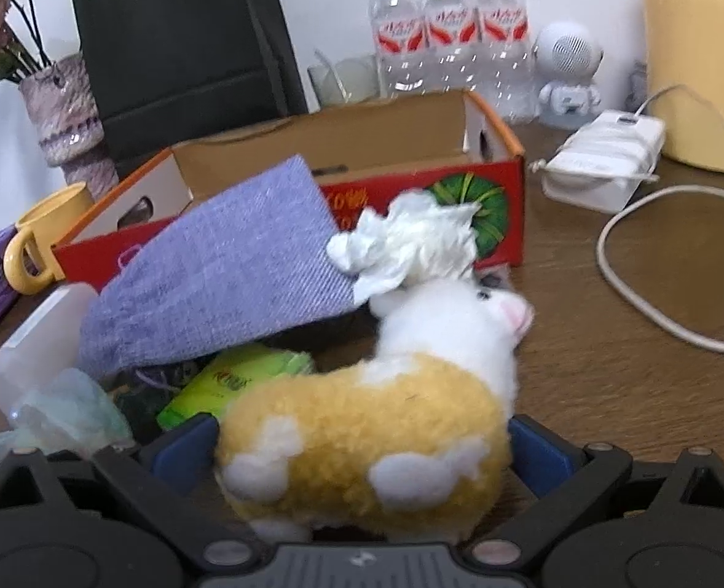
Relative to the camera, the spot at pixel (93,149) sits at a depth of 556 mm.
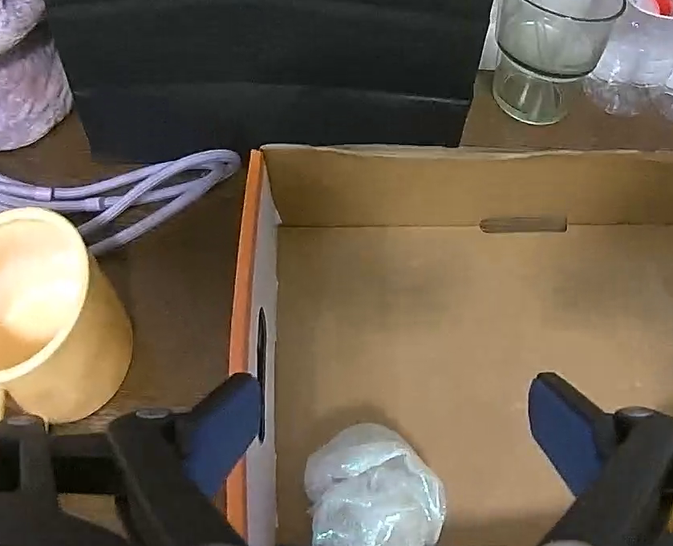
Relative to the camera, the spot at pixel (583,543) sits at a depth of 62 mm.
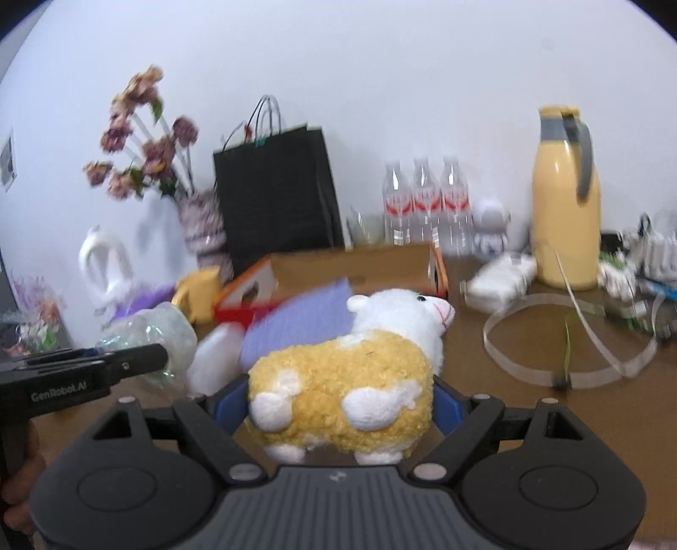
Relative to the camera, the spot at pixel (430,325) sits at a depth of 152 mm.
